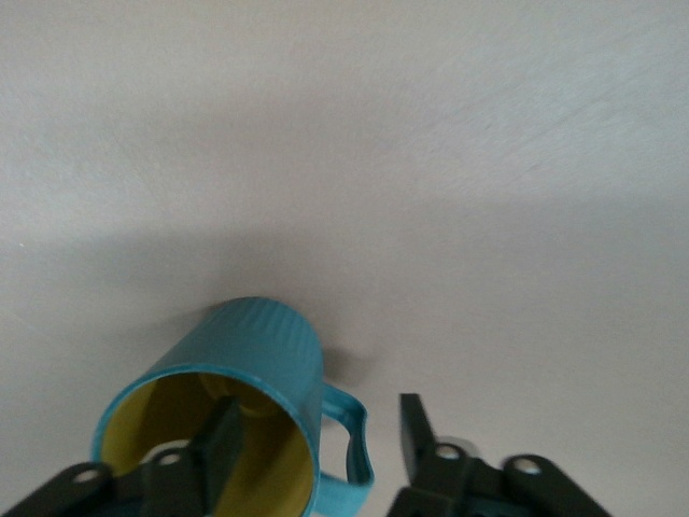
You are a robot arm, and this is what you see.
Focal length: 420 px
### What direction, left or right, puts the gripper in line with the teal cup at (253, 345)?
Left

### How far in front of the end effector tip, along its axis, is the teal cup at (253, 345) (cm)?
1.6 cm

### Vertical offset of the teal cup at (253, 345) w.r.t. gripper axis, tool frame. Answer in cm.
2.2 cm up

